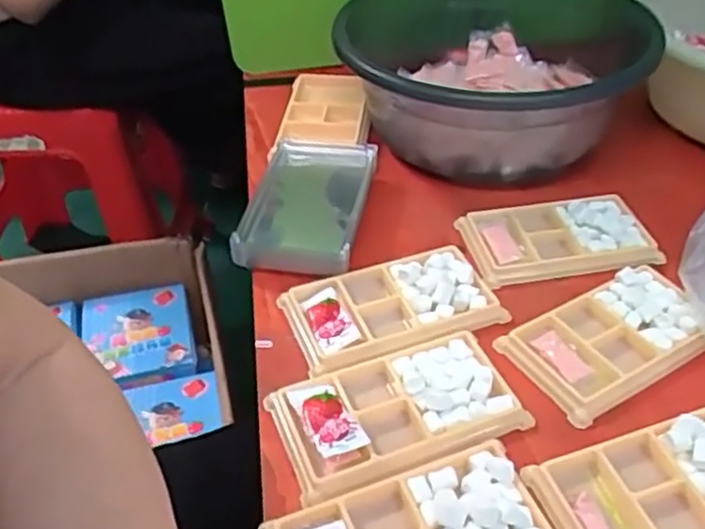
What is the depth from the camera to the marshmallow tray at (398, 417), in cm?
40.8
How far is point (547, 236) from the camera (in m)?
0.527
